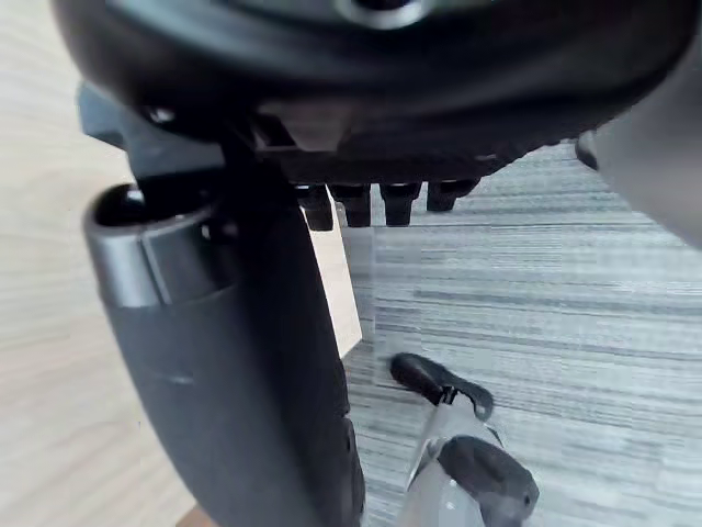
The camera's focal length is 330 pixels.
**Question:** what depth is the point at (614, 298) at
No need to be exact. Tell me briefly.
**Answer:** In camera coordinates, the point at (614, 298) has a depth of 0.51 m.

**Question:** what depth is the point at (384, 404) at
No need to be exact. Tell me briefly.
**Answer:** In camera coordinates, the point at (384, 404) has a depth of 0.66 m.

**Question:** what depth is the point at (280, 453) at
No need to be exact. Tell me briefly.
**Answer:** In camera coordinates, the point at (280, 453) has a depth of 0.06 m.

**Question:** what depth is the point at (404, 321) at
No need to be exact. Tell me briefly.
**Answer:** In camera coordinates, the point at (404, 321) has a depth of 0.63 m.

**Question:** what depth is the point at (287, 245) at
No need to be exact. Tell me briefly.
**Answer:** In camera coordinates, the point at (287, 245) has a depth of 0.06 m.

